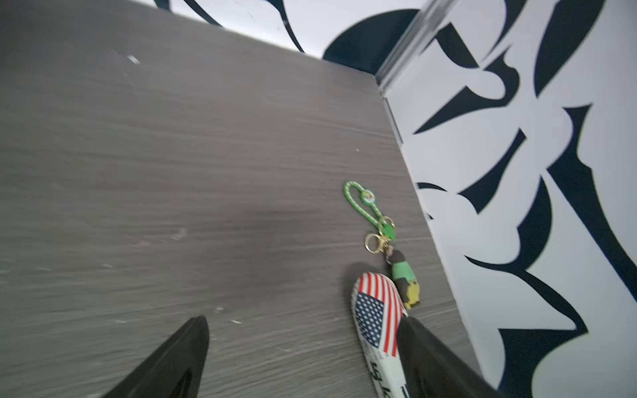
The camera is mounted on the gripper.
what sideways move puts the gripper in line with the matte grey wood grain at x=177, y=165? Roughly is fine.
The left-right offset of the matte grey wood grain at x=177, y=165 with respect to the end effector is 14 cm to the left.

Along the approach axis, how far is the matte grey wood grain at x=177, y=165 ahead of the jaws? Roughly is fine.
Moving straight along its axis, the tool tip reaches the level of the matte grey wood grain at x=177, y=165 after 17 cm.

